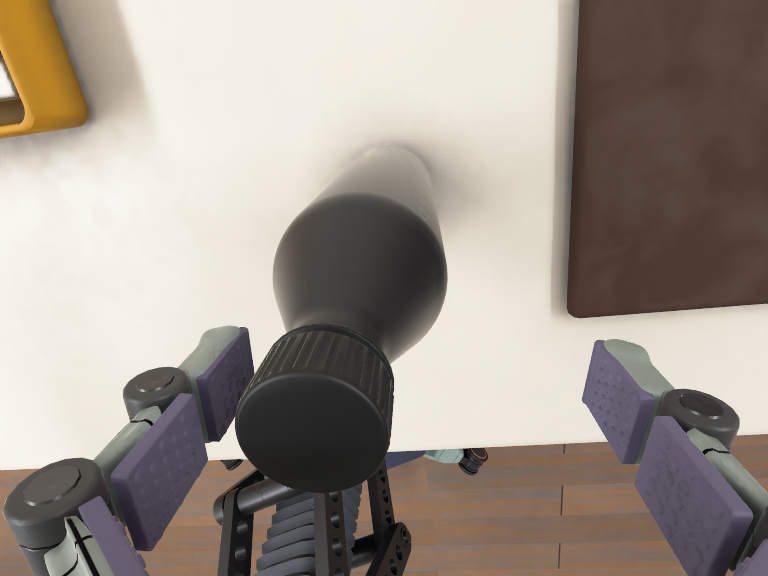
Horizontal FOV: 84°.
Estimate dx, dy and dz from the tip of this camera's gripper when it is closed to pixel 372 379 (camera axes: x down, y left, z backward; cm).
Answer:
(-0.5, 1.3, 5.0)

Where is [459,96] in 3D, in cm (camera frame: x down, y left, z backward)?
(-13.2, -5.2, -29.5)

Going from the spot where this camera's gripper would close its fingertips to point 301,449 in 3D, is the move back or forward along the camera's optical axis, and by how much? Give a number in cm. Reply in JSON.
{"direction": "back", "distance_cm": 5.0}

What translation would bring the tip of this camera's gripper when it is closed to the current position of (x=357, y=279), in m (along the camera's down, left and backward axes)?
(-0.026, 0.018, 0.018)

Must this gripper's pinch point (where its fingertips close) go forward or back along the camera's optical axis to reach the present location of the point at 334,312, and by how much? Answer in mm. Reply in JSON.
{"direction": "back", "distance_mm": 29}

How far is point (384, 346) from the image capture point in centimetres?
11.3

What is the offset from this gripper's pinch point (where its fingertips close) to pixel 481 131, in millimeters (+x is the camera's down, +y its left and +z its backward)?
(-134, -59, -165)

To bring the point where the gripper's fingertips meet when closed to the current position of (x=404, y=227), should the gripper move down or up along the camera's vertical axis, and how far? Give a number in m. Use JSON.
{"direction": "up", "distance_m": 0.043}

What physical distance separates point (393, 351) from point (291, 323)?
3.0cm

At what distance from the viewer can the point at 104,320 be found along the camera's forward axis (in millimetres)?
388

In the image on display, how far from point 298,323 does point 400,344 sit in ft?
0.102

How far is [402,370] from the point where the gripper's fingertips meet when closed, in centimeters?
25.5

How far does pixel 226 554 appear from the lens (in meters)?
0.674

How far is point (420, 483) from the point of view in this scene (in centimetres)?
145.9

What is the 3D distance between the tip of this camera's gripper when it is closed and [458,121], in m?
0.220

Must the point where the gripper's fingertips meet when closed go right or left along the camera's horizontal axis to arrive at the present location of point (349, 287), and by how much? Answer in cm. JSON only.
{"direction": "left", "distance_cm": 2.0}

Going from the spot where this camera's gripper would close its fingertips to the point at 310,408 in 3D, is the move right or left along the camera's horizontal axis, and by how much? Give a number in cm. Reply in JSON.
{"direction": "left", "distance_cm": 2.5}

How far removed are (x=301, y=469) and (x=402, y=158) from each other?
0.204 metres

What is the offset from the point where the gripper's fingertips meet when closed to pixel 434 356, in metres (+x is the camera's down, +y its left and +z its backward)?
(0.037, -0.035, -0.242)

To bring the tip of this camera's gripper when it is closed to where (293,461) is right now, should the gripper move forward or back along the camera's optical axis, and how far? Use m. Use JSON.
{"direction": "back", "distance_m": 0.049}
